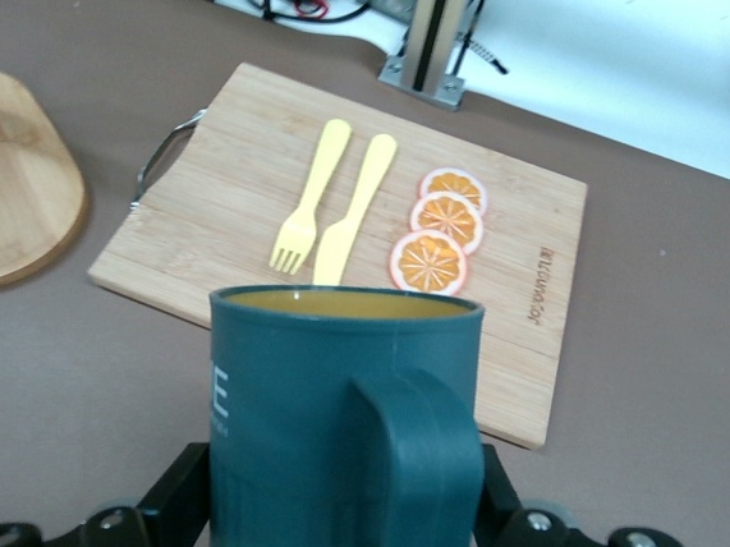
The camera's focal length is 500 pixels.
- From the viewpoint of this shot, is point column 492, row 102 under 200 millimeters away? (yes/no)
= No
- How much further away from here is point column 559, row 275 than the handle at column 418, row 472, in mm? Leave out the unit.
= 293
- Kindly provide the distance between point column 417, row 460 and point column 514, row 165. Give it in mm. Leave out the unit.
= 386
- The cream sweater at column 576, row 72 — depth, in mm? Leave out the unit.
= Cream sweater not found
